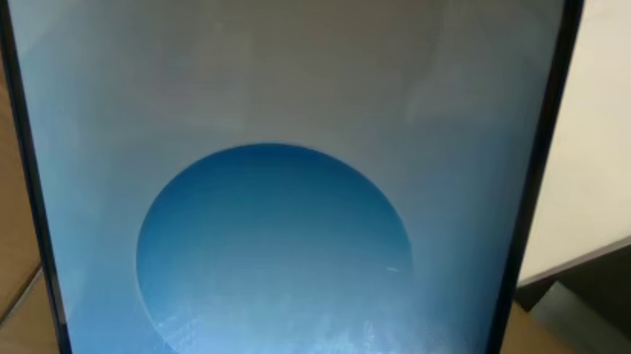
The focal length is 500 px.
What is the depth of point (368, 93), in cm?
7.3
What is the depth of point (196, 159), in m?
0.077
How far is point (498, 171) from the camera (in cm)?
7.7
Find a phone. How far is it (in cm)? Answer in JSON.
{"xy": [284, 106], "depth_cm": 7.4}
